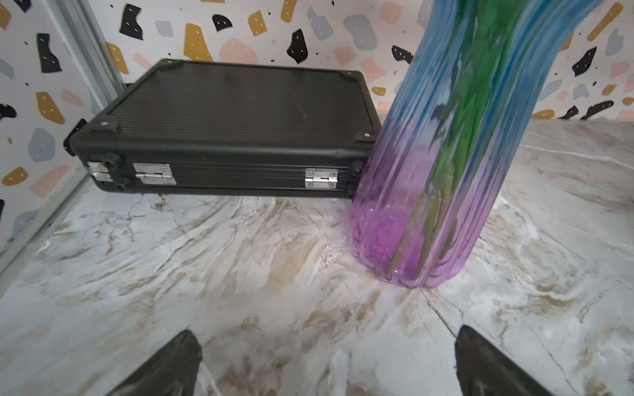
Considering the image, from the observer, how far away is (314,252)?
0.771ft

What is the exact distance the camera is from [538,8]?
93 mm

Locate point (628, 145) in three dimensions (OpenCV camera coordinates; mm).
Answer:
(517, -83, 400)

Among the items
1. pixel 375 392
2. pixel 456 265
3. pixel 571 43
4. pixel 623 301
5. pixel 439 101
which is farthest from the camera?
pixel 571 43

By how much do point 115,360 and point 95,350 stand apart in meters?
0.017

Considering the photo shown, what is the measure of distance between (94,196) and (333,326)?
0.265m

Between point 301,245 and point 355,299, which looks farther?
point 301,245

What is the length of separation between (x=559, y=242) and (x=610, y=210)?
0.362 ft

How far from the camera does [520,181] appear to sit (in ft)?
1.053

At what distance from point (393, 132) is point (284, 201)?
150 millimetres

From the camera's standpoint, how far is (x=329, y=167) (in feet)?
0.815

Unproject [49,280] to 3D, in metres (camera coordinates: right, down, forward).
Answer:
(-0.210, 0.060, 0.209)

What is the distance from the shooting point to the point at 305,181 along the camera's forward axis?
0.257 meters

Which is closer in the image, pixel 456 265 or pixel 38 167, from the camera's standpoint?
pixel 456 265

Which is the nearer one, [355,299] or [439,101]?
[439,101]

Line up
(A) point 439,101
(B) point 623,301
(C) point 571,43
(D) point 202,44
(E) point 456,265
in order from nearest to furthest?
(A) point 439,101 < (E) point 456,265 < (B) point 623,301 < (D) point 202,44 < (C) point 571,43

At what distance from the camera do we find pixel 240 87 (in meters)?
0.318

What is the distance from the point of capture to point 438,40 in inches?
4.76

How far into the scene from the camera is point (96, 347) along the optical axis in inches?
6.99

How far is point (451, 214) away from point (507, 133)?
54 mm

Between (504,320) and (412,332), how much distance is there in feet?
0.259

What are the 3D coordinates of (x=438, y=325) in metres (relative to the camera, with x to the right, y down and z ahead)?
(0.095, 0.093, 0.195)

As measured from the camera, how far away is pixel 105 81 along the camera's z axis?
37.3cm
